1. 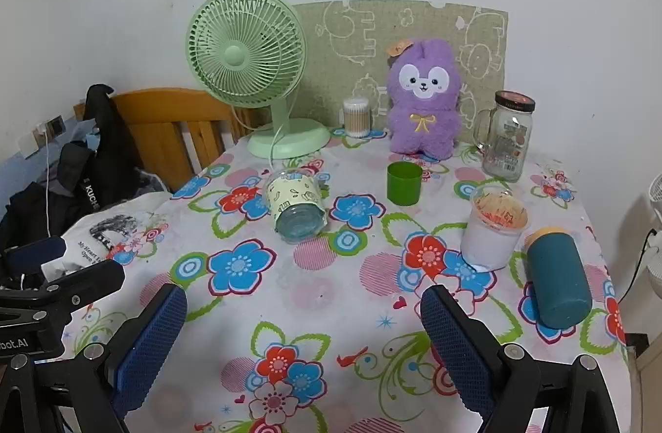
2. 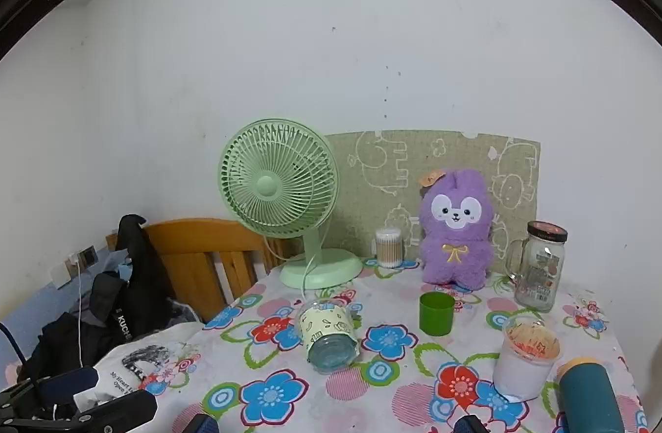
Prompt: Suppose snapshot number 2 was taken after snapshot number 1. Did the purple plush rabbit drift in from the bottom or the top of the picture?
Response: the top

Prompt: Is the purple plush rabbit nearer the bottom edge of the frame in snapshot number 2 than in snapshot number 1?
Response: yes

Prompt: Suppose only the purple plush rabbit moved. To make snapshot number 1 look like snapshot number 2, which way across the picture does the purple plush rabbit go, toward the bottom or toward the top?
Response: toward the bottom

